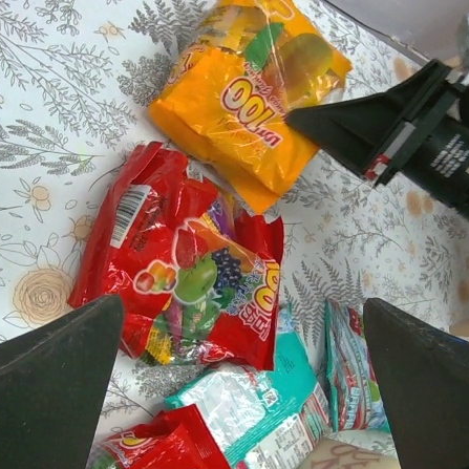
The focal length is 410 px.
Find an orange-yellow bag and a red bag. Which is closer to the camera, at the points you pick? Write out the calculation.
Orange-yellow bag: at (257, 63), depth ≈ 32.2 cm
Red bag: at (192, 262), depth ≈ 28.1 cm
Depths: 28.1 < 32.2
Closer: red bag
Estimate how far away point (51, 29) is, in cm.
30.2
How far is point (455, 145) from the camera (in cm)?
30.1
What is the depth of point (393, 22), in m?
0.591
